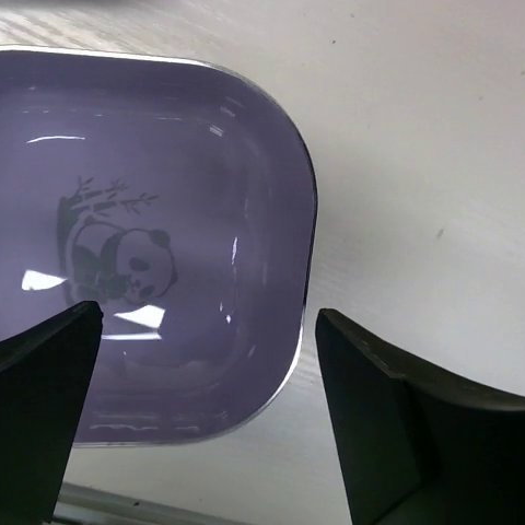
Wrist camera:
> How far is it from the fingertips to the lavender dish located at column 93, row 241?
6.3 centimetres.
